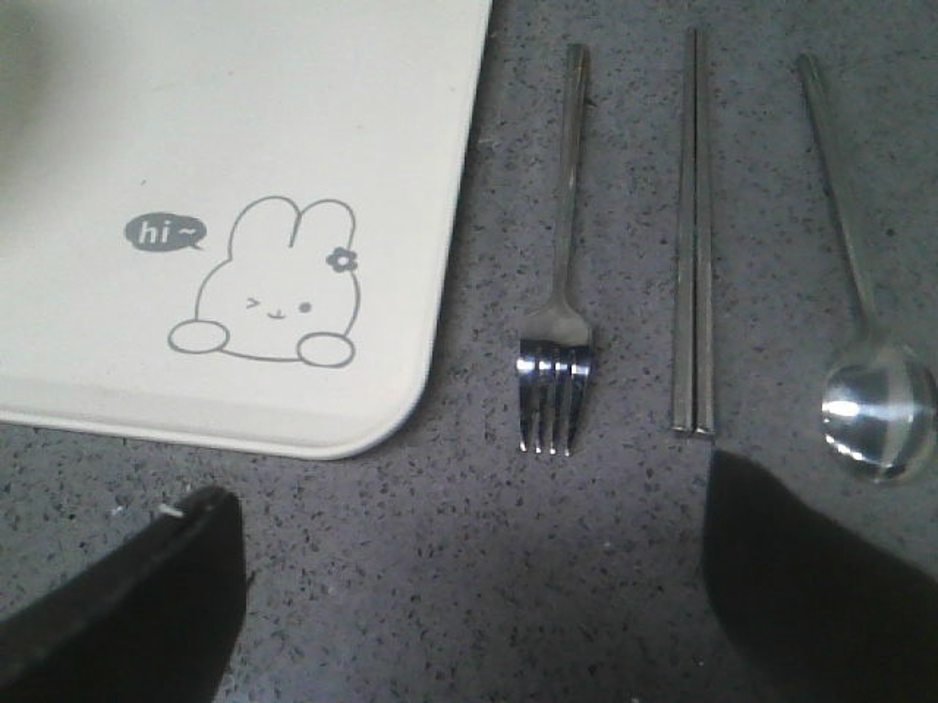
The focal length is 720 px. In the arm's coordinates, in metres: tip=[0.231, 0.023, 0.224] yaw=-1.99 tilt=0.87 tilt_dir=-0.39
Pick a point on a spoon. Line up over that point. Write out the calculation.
Spoon: at (881, 394)
Where the gripper would land: (497, 626)
Gap right in the image: about 0.130 m
Gap up in the image: about 0.070 m
Image right, in the arm's axes = (cos(yaw), sin(yaw)) = (cos(-1.99), sin(-1.99)) = (-0.407, -0.913)
Image up, in the arm's axes = (-sin(yaw), cos(yaw)) = (0.913, -0.407)
Move = gap right * image right + gap up * image up = 0.130 * (-0.407, -0.913) + 0.070 * (0.913, -0.407) = (0.011, -0.147) m
Goal = tip + move = (0.231, 0.023) + (0.011, -0.147) = (0.242, -0.124) m
Distance to move = sqrt(0.011^2 + (-0.147)^2) = 0.147 m
Lined up before the move (within 0.02 m)? 0.147 >= 0.02, so no
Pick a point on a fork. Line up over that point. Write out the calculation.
Fork: at (554, 358)
Where the gripper would land: (497, 626)
Gap right in the image: about 0.022 m
Gap up in the image: about 0.085 m
Image right, in the arm's axes = (cos(yaw), sin(yaw)) = (cos(-1.99), sin(-1.99)) = (-0.407, -0.913)
Image up, in the arm's axes = (-sin(yaw), cos(yaw)) = (0.913, -0.407)
Move = gap right * image right + gap up * image up = 0.022 * (-0.407, -0.913) + 0.085 * (0.913, -0.407) = (0.069, -0.055) m
Goal = tip + move = (0.231, 0.023) + (0.069, -0.055) = (0.300, -0.032) m
Distance to move = sqrt(0.069^2 + (-0.055)^2) = 0.088 m
Lined up before the move (within 0.02 m)? 0.088 >= 0.02, so no
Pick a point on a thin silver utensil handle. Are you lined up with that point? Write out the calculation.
Thin silver utensil handle: at (578, 54)
Where the gripper would land: (497, 626)
Gap right in the image: about 0.043 m
Gap up in the image: about 0.231 m
Image right, in the arm's axes = (cos(yaw), sin(yaw)) = (cos(-1.99), sin(-1.99)) = (-0.407, -0.913)
Image up, in the arm's axes = (-sin(yaw), cos(yaw)) = (0.913, -0.407)
Move = gap right * image right + gap up * image up = 0.043 * (-0.407, -0.913) + 0.231 * (0.913, -0.407) = (0.193, -0.133) m
Goal = tip + move = (0.231, 0.023) + (0.193, -0.133) = (0.424, -0.110) m
Distance to move = sqrt(0.193^2 + (-0.133)^2) = 0.234 m
Lined up (within 0.02 m)? 0.234 >= 0.02, so no
